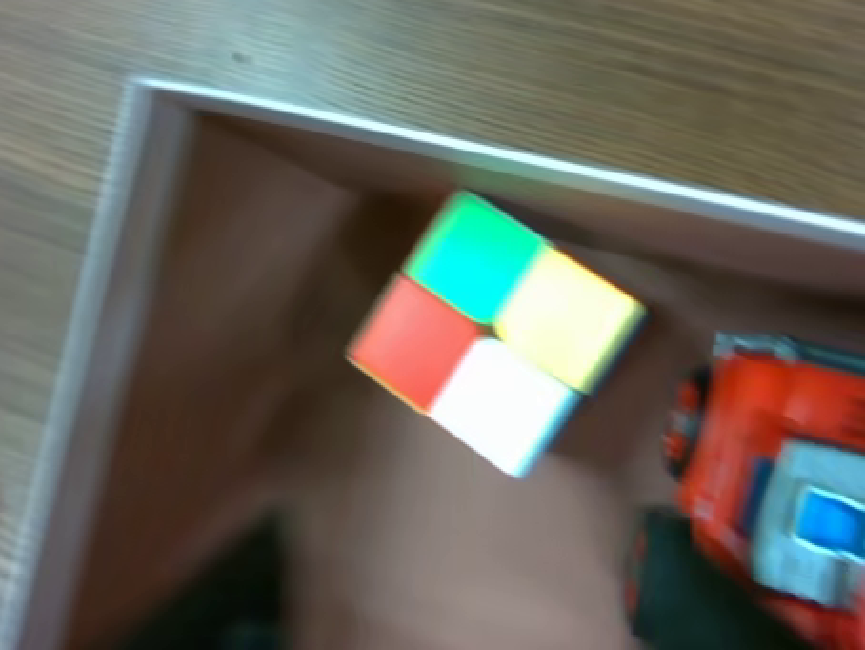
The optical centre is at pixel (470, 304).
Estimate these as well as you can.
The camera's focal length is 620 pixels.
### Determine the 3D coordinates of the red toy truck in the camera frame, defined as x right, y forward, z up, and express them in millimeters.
(69, 123, -29)

